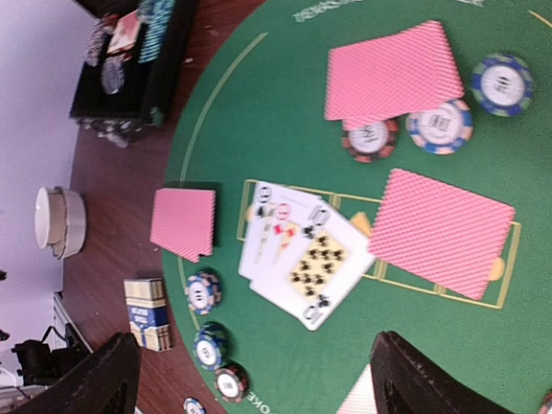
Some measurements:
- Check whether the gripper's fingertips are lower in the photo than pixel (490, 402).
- no
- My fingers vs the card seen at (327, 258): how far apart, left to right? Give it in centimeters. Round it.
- 6 cm right
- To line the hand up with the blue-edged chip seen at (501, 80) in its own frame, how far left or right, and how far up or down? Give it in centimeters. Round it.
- 15 cm right, then 8 cm up
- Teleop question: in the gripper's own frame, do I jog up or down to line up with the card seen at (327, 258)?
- down
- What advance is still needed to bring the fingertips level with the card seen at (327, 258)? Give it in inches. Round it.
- 5 in
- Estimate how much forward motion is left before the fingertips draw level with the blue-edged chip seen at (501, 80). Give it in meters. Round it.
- 0.10 m
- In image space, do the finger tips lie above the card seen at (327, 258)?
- no
